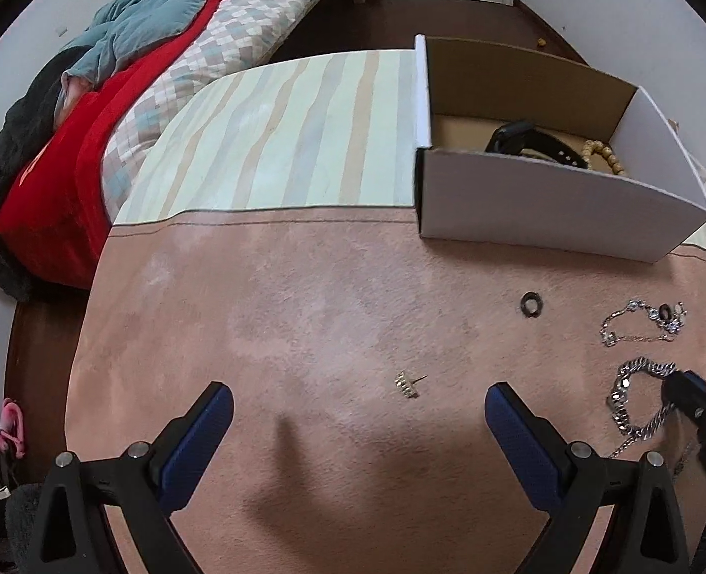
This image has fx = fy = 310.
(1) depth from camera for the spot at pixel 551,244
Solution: I'd say 151 mm.
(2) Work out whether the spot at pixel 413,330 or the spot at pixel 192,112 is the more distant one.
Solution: That would be the spot at pixel 192,112.
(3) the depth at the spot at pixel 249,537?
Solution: About 123 mm from the camera.
